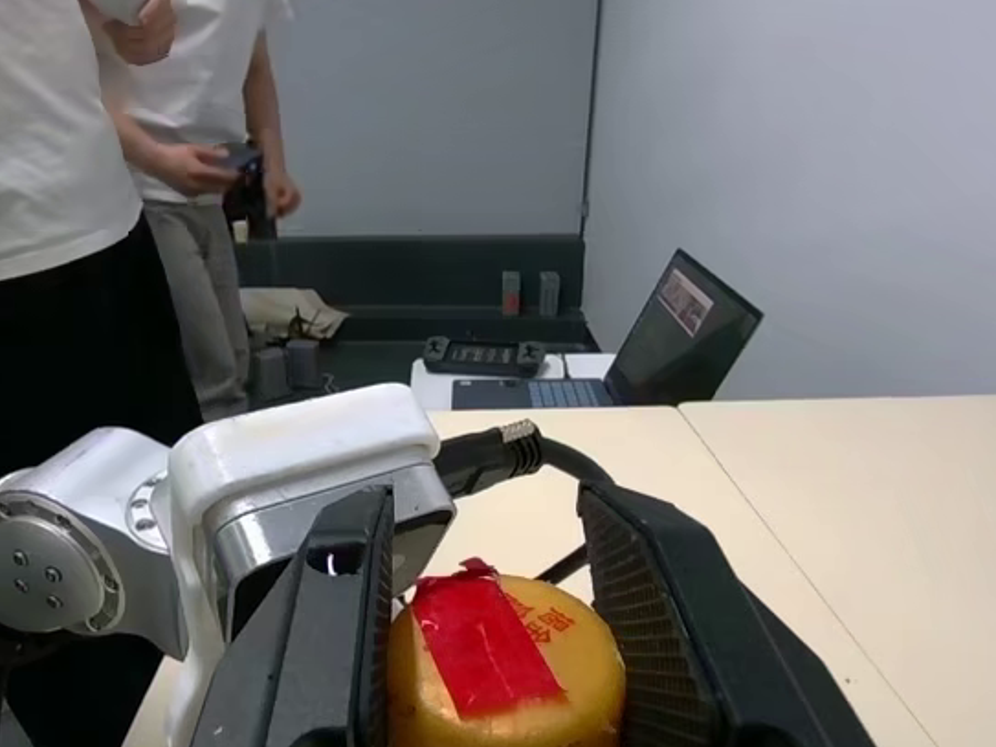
> How wide is the red strip at <488, 661> from the gripper's point of view? In inches, please.
0.5 inches
> Find the distance between the red strip at <488, 661> and the camera. In inches, please.
3.1 inches
